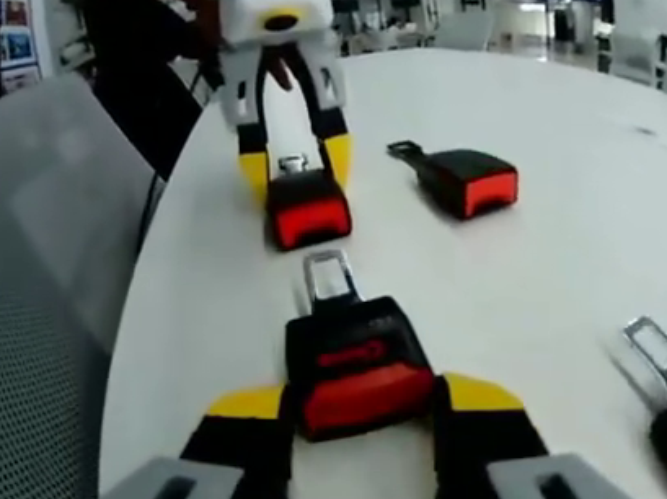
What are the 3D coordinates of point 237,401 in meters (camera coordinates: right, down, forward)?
(-0.029, 0.046, 0.094)

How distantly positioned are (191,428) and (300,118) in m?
0.482

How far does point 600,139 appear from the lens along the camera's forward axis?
0.300 meters

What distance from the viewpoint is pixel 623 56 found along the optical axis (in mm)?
1694

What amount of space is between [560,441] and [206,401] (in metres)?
0.142

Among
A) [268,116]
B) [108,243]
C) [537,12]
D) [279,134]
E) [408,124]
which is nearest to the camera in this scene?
[108,243]

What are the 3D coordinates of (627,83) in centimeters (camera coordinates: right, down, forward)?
(82.2, -45.9, 62.1)

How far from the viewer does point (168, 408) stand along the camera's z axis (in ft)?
0.430

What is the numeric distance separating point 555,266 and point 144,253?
0.934 ft

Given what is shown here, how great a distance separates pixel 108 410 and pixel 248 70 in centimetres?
23.3

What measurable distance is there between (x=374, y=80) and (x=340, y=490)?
802 mm

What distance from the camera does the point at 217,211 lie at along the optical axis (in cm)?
28.3

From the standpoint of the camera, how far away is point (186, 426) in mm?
123

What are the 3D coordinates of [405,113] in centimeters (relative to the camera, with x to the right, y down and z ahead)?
(10.0, -19.1, 45.2)

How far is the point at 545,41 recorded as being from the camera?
14.102 feet

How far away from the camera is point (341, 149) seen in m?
0.250

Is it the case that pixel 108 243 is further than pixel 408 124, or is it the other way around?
pixel 408 124

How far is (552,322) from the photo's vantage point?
0.441 feet

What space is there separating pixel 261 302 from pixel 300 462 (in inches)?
3.63

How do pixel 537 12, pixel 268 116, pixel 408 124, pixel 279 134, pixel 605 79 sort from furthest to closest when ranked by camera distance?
pixel 537 12 > pixel 605 79 > pixel 268 116 > pixel 279 134 > pixel 408 124

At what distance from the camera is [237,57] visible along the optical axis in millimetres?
218

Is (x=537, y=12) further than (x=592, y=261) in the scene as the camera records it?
Yes

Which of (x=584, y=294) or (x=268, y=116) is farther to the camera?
(x=268, y=116)
